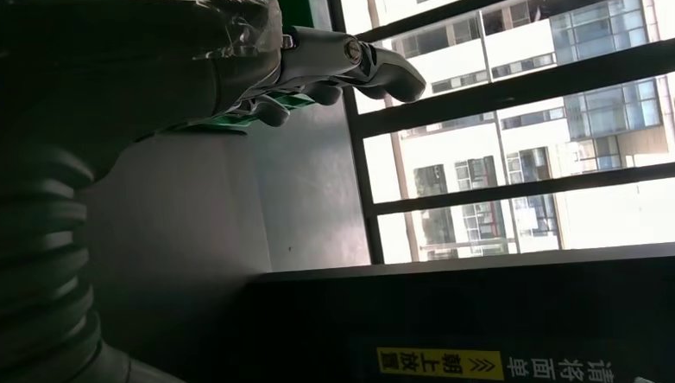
Which one is more distant from the lens: the spot at x=562, y=335 or the spot at x=332, y=314?
=> The spot at x=332, y=314.
what depth is the spot at x=511, y=329 at
A rough figure will do. Say it as you would aloud.
=> Ten inches.
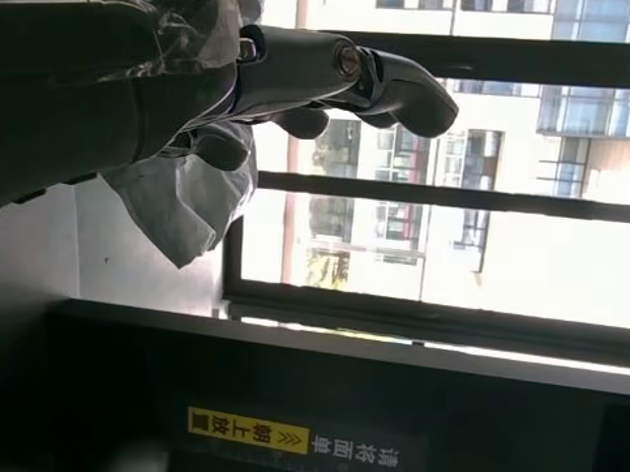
Which one is more distant from the lens: the spot at x=506, y=399 or the spot at x=598, y=71?
=> The spot at x=598, y=71.
what depth is the spot at x=324, y=466 at
A rough figure will do. Say it as you would aloud.
=> Sixteen inches.
